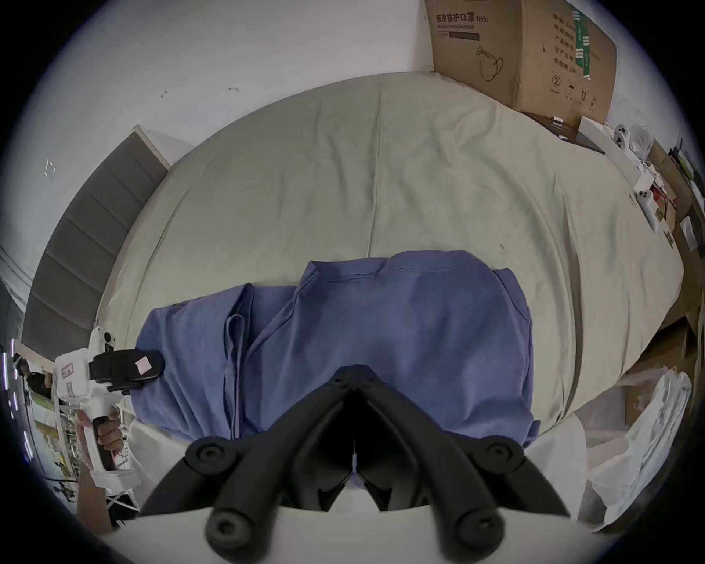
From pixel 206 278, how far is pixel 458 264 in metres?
0.297

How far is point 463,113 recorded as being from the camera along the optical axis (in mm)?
304

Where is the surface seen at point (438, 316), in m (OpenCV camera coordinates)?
(0.069, 0.027, 0.157)

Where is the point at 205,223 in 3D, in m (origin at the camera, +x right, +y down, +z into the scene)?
(-0.261, -0.104, 0.301)

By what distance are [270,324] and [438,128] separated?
39.7cm

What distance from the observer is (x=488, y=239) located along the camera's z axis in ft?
0.575

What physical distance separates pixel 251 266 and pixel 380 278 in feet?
0.490

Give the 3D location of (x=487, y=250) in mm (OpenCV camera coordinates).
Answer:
(128, -30, 171)

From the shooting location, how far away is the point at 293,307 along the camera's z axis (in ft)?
0.593

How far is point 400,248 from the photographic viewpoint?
19.1 centimetres

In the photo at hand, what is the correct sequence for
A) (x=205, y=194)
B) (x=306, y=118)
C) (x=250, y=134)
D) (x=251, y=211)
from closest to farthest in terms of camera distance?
(x=251, y=211), (x=205, y=194), (x=306, y=118), (x=250, y=134)

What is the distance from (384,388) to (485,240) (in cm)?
17.3

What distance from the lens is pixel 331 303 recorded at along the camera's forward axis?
181 millimetres

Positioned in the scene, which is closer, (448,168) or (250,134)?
(448,168)

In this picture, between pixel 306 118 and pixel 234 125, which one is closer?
pixel 306 118

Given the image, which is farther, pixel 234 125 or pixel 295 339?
pixel 234 125

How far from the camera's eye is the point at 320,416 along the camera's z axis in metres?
0.064

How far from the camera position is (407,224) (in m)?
0.202

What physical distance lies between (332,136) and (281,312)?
1.101 ft

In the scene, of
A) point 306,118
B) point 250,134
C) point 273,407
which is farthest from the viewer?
point 250,134

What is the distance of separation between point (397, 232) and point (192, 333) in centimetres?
24.8

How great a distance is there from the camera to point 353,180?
9.88 inches

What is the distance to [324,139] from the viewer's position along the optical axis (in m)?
0.328
